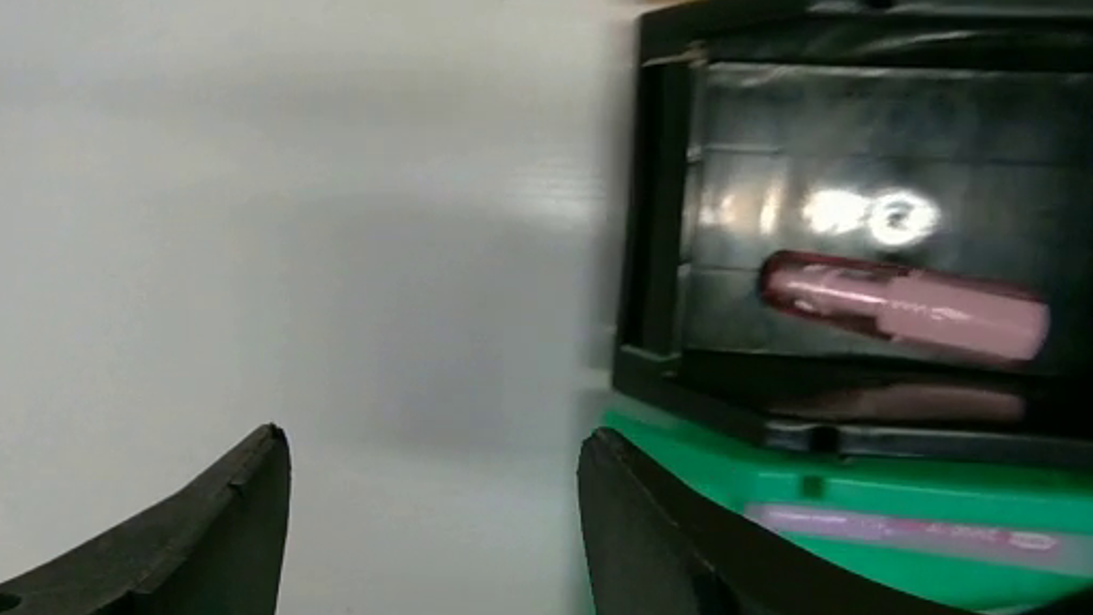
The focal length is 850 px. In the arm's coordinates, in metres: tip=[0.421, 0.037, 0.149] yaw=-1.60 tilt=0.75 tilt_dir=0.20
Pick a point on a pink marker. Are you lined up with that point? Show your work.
Pink marker: at (890, 303)
Where the gripper would land if it went straight down: (533, 319)
Offset right in the image ≈ 0.117 m
Offset up in the image ≈ 0.010 m
Image right, in the arm's axes = (cos(yaw), sin(yaw)) = (cos(-1.60), sin(-1.60)) = (-0.029, -1.000)
Image up, in the arm's axes = (-sin(yaw), cos(yaw)) = (1.000, -0.029)
Move = offset right · image right + offset up · image up = 0.117 · (-0.029, -1.000) + 0.010 · (1.000, -0.029) = (0.007, -0.117) m
New position = tip + move = (0.421, 0.037) + (0.007, -0.117) = (0.428, -0.080) m
Length of the move = √(0.007² + (-0.117)²) = 0.117 m
Lined up (within 0.02 m)? 0.117 ≥ 0.02, so no
